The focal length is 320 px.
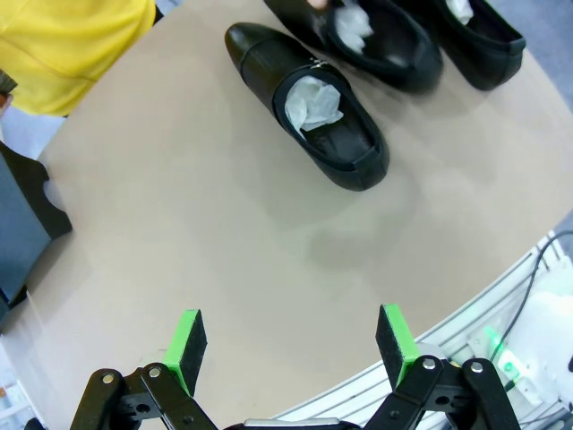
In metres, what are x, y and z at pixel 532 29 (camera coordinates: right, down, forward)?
(1.182, -0.927, 1.031)

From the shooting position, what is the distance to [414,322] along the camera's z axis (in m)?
0.363

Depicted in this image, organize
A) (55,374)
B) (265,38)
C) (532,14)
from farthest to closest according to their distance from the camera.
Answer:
(532,14) > (55,374) > (265,38)

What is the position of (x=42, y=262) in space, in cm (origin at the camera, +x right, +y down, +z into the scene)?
(-46.6, 7.8, 49.5)

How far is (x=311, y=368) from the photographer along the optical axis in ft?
1.281

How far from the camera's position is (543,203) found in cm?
32.2

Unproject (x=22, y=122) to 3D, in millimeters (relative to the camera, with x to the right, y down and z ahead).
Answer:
(-1833, -692, 1648)

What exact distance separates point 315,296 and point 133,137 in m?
0.346

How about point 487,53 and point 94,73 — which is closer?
point 487,53

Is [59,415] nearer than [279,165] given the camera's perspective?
No

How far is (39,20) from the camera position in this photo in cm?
32.1

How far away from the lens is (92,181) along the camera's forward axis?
460 millimetres

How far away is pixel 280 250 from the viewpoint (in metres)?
0.396

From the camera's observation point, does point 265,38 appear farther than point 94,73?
No

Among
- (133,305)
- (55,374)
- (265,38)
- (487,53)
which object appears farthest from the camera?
(55,374)

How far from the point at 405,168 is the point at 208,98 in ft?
0.894

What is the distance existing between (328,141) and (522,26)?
1537 mm

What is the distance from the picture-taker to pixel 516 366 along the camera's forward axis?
39.1 cm

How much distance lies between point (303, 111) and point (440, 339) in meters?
0.422

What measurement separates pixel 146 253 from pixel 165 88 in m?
0.242

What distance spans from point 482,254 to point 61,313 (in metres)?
0.684

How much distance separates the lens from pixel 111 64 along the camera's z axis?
48.9 cm

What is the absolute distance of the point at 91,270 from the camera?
0.464m
